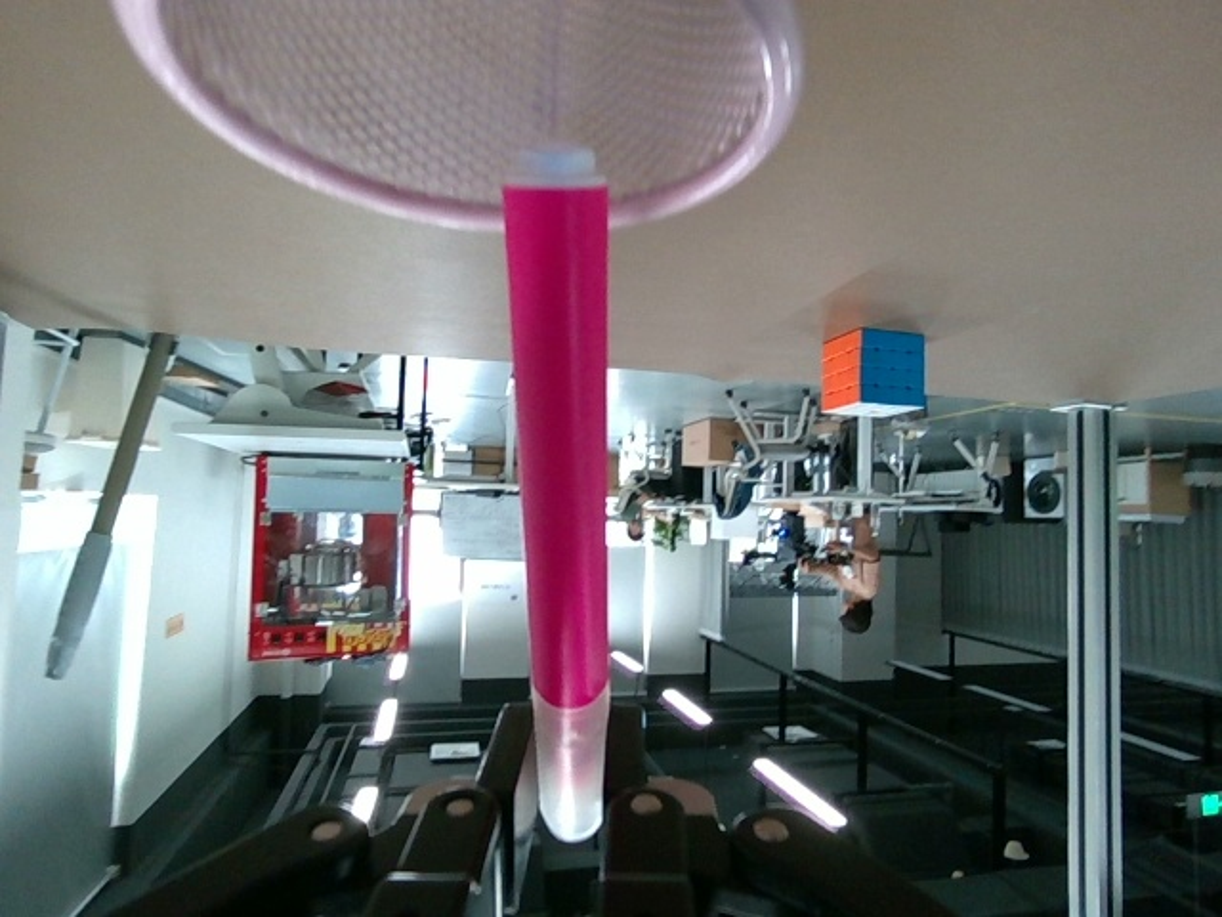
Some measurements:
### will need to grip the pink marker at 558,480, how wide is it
I'd estimate 0.6in.

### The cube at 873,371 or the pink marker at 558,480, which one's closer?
The pink marker, it seems.

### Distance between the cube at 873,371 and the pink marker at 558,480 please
Close to 19.8in.

